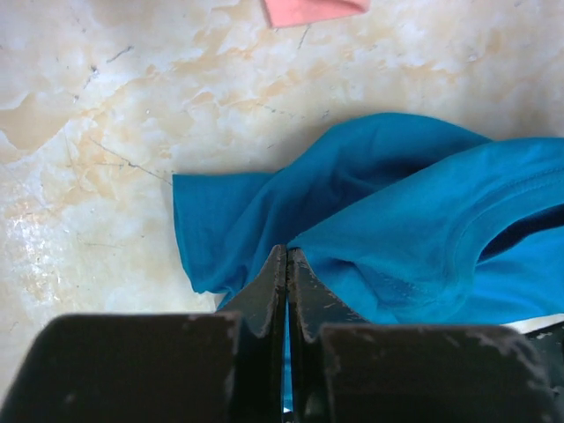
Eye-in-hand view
(1) what is distance of the point at (49, 180) to the camera
Roughly is fine.
Solution: 21 centimetres.
(2) At what distance from the camera does the point at (200, 287) appear? Roughly is fine.
Solution: 22 centimetres.
(3) Work out how far the point at (500, 334) is from the camera's viewpoint. Roughly is fine.
Solution: 3 centimetres.
(4) From the camera, how far is the point at (404, 107)? Roughly is fine.
Solution: 27 centimetres.
